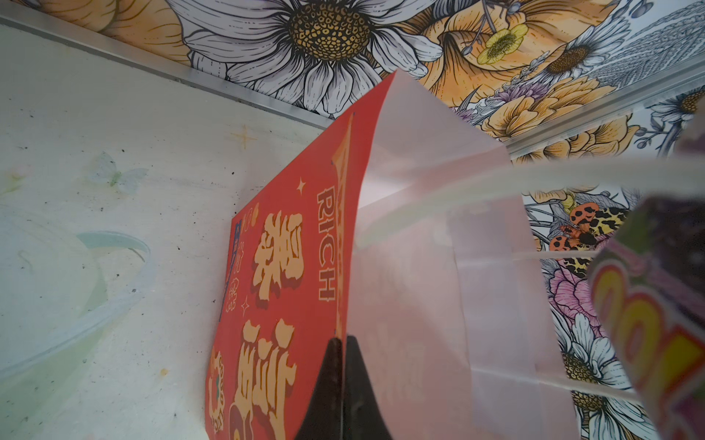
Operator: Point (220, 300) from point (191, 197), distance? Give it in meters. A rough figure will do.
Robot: 0.12 meters
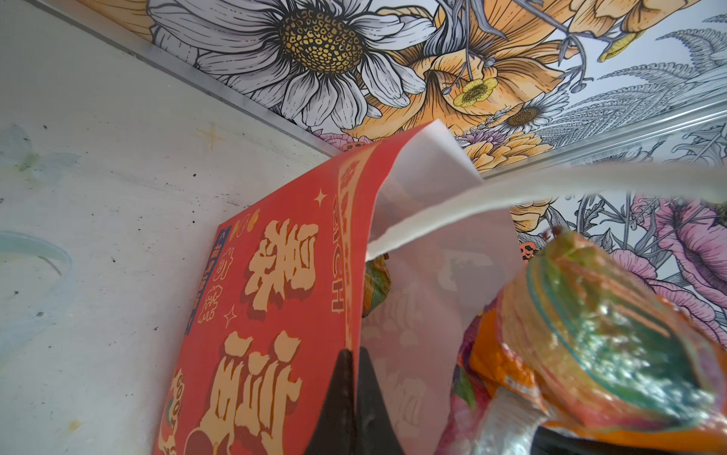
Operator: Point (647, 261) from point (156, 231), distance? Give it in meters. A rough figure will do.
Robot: 0.82 meters
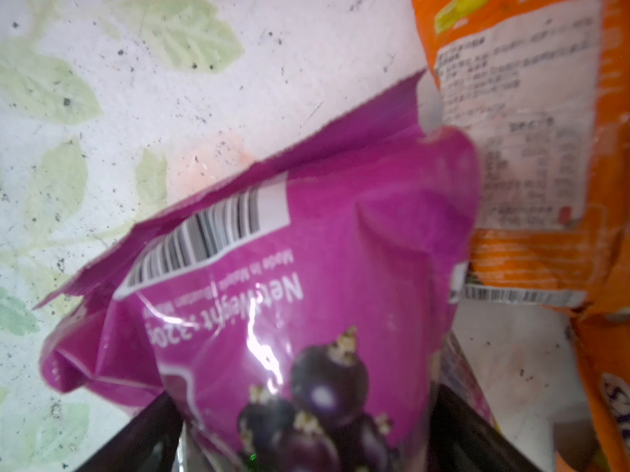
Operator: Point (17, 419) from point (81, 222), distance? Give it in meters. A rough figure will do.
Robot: 0.12 meters
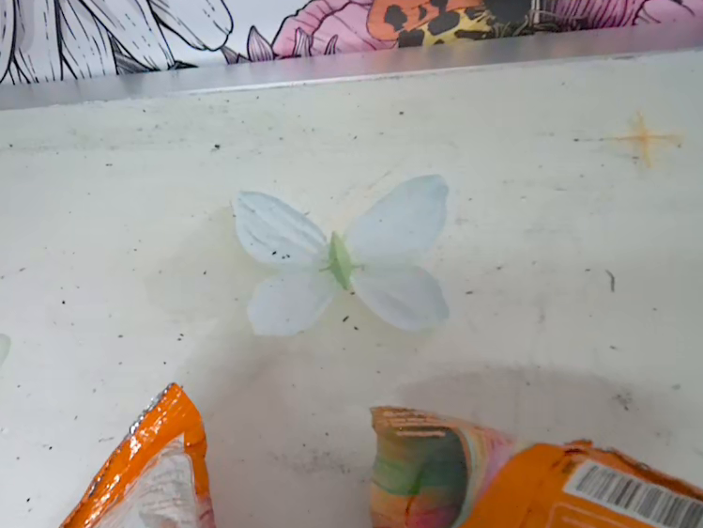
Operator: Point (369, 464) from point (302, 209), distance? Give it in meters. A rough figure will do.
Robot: 0.13 meters
